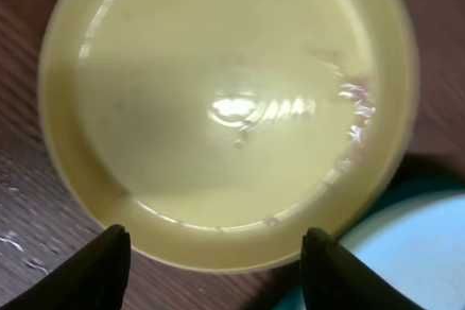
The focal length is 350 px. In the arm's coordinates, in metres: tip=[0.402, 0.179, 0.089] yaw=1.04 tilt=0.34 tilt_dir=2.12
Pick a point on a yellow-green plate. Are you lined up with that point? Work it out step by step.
Yellow-green plate: at (225, 88)
Where the gripper would land: (186, 153)
Error right in the image ≈ 0.022 m
Error up in the image ≈ 0.036 m
Image right, in the arm's axes = (cos(yaw), sin(yaw)) = (cos(1.04), sin(1.04)) = (0.506, 0.862)
Image up, in the arm's axes = (-sin(yaw), cos(yaw)) = (-0.862, 0.506)
Move = error right * image right + error up * image up = 0.022 * (0.506, 0.862) + 0.036 * (-0.862, 0.506) = (-0.020, 0.037) m
New position = tip + move = (0.402, 0.179) + (-0.020, 0.037) = (0.382, 0.216) m
Distance to move = sqrt((-0.020)^2 + 0.037^2) = 0.042 m
Lined up (within 0.02 m)? 0.042 >= 0.02, so no
